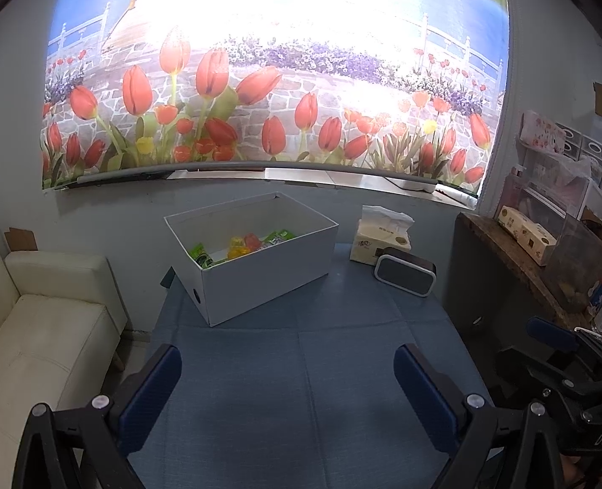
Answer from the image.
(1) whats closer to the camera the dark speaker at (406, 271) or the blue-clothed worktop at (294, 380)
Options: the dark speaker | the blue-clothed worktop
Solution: the blue-clothed worktop
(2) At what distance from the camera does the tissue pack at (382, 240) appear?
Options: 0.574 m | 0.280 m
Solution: 0.574 m
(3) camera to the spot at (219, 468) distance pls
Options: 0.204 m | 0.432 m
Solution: 0.204 m
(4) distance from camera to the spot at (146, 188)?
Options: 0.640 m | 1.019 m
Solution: 0.640 m
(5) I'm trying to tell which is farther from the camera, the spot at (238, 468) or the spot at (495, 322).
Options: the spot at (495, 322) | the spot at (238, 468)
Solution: the spot at (495, 322)
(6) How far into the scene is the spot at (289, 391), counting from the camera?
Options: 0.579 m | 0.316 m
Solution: 0.316 m
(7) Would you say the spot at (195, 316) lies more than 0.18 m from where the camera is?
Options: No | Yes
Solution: Yes
